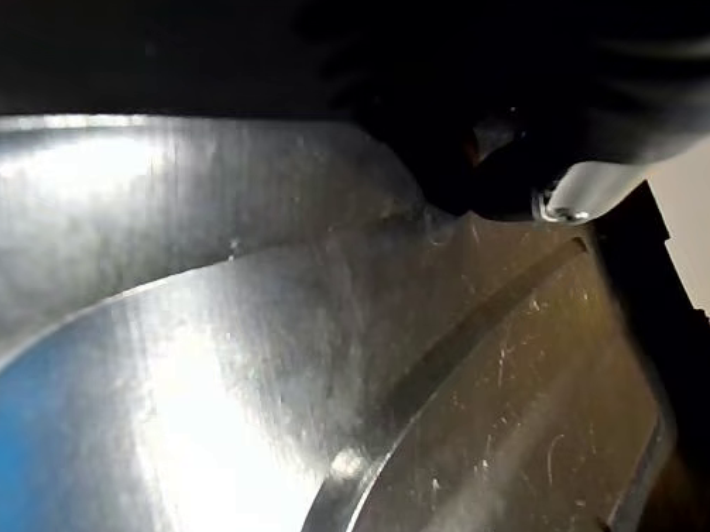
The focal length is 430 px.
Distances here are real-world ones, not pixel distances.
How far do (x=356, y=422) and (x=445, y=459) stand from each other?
0.031 m

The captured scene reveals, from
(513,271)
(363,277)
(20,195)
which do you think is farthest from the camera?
(513,271)

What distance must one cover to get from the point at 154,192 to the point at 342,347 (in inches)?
2.96

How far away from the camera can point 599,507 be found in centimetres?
14.7

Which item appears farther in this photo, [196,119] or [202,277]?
[196,119]

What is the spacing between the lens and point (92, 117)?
0.356 feet

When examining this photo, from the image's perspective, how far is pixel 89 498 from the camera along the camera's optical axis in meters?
0.059

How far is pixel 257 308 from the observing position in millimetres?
85

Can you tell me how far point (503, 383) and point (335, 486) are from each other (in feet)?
0.225

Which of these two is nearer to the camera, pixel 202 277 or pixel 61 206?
pixel 61 206

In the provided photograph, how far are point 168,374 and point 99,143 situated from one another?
2.66 inches

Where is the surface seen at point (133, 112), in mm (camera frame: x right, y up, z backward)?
(-65, 45, -123)

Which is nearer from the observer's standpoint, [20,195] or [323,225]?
[20,195]

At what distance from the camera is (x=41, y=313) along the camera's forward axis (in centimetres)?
8.8

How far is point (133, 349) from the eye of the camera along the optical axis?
8.1 centimetres

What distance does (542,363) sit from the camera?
0.449ft

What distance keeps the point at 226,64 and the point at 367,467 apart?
0.114m

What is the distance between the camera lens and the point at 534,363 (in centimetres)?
13.5

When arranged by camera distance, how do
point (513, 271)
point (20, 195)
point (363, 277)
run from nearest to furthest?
point (20, 195) < point (363, 277) < point (513, 271)

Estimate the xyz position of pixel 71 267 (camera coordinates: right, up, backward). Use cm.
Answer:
(-6.0, 0.0, -8.8)

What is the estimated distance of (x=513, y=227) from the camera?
0.125 meters

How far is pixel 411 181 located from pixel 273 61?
0.054 metres

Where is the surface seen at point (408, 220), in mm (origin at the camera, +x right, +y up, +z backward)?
(14, 12, -113)
